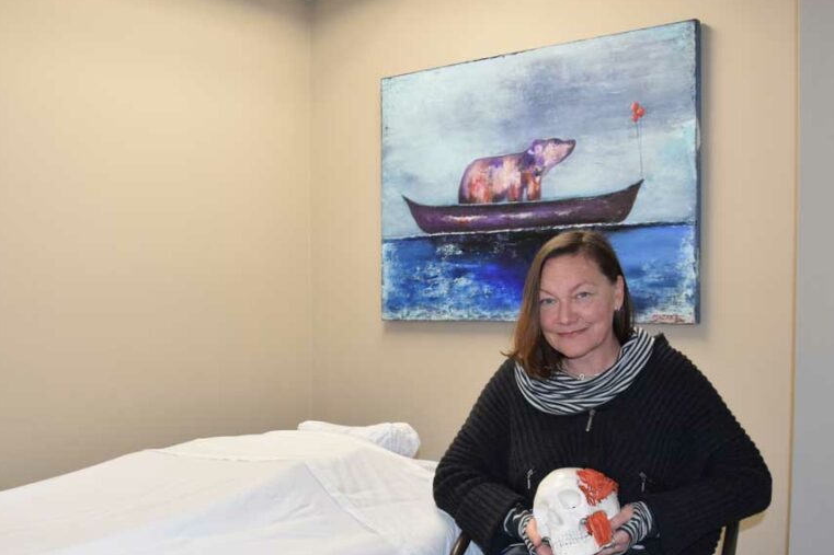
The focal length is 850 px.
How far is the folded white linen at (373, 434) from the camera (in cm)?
262.7
